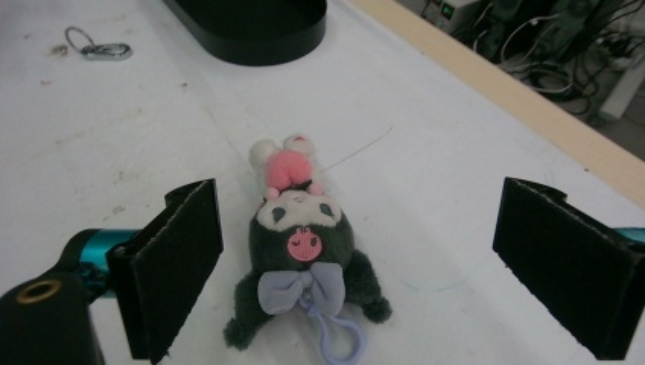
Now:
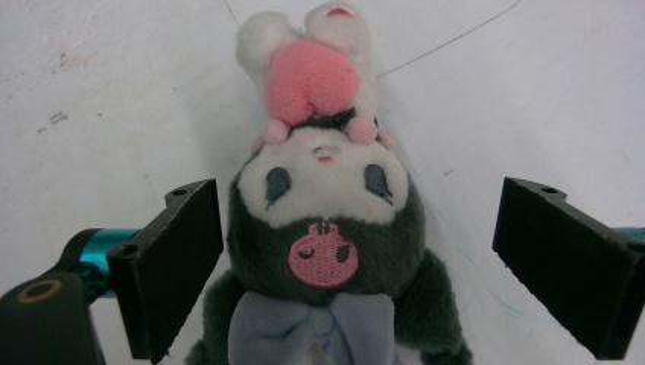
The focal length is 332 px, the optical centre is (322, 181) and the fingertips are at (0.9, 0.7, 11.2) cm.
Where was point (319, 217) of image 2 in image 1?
[301, 225]
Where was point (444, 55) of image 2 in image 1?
[355, 159]
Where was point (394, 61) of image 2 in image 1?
[328, 164]
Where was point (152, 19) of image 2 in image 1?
[181, 149]
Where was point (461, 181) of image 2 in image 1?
[373, 222]
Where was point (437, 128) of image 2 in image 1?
[356, 196]
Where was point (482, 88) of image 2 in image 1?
[378, 174]
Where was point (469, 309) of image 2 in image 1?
[389, 290]
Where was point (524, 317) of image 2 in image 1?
[419, 291]
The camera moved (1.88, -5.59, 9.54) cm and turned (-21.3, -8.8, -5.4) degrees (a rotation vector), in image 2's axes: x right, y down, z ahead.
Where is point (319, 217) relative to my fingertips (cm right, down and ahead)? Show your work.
Same point in image 1: (301, 225)
Lens distortion: small
With the camera's turn undone = (301, 225) rotated by (21.3, 8.8, 5.4) degrees = (355, 100)
Parallax in y = 100 - 217 = -117 px
Pixels from centre = 100 - 181 = -81 px
Depth = (focal length · move down - pixels from centre · move ahead) / parallax = (332 · (-5.59) - (-81) · 9.54) / (-117) = (-1855.88 - (-772.74)) / (-117) = -1083.14 / (-117) = 9.3 cm
Right of the camera = (x - centre x) · depth / focal length = (319 - 322) · 9.3 / 332 = -0.1 cm
Down from the camera = (y - centre y) · depth / focal length = (217 - 181) · 9.3 / 332 = 1.0 cm
From the fingertips = (right, down, depth) - fingertips = (-0.1, 1.0, 9.3) - (0.9, 0.7, 11.2) = (-1.0, 0.3, -1.9) cm
Between the fingers? yes
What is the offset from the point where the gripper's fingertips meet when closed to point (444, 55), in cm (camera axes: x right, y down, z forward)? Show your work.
Same point in image 1: (355, 159)
Lens distortion: small
With the camera's turn undone = (355, 159) rotated by (21.3, 8.8, 5.4) degrees = (423, 29)
Parallax in y = 29 - 55 = -26 px
Pixels from centre = 29 - 181 = -152 px
Depth = (focal length · move down - pixels from centre · move ahead) / parallax = (332 · (-5.59) - (-152) · 9.54) / (-26) = (-1855.88 - (-1450.08)) / (-26) = -405.8 / (-26) = 15.6 cm
Right of the camera = (x - centre x) · depth / focal length = (444 - 322) · 15.6 / 332 = 5.7 cm
Down from the camera = (y - centre y) · depth / focal length = (55 - 181) · 15.6 / 332 = -5.9 cm
From the fingertips = (right, down, depth) - fingertips = (5.7, -5.9, 15.6) - (0.9, 0.7, 11.2) = (4.8, -6.6, 4.4) cm
Between the fingers? no
